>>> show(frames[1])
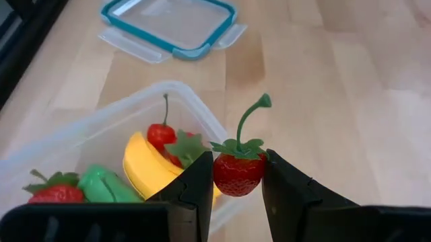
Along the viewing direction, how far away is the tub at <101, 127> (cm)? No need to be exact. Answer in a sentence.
The depth is 18 cm.

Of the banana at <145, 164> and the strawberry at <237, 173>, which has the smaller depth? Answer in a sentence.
I'd say the strawberry.

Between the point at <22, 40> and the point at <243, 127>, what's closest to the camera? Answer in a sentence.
The point at <243, 127> is closer.

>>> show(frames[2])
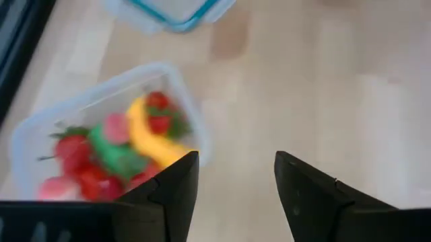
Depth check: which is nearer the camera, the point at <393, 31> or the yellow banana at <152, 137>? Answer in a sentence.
The closer one is the yellow banana at <152, 137>.

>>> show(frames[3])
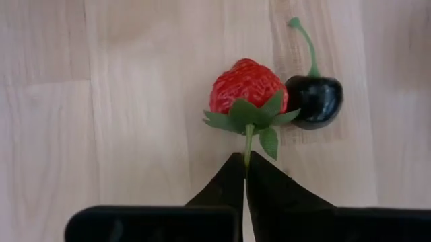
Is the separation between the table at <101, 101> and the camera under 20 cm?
yes

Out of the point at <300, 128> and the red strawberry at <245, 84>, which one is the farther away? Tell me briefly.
Looks like the point at <300, 128>.

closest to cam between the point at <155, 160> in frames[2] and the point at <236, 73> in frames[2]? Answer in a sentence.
The closer one is the point at <155, 160> in frames[2].

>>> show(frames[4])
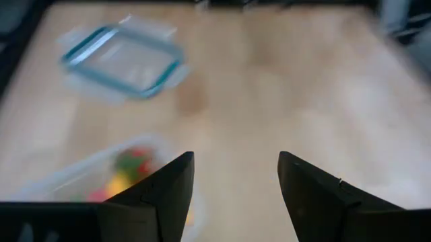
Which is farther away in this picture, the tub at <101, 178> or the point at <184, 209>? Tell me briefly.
Farther: the tub at <101, 178>

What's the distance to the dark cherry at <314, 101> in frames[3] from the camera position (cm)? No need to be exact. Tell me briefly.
9 cm.

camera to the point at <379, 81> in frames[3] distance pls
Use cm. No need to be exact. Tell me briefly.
Estimated at 11 cm.

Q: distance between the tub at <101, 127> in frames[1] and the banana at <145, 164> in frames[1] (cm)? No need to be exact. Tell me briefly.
Estimated: 5 cm.

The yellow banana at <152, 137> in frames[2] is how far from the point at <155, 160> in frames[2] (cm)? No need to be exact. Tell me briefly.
Just about 2 cm.

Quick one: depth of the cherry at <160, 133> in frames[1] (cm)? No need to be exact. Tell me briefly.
Maybe 19 cm.

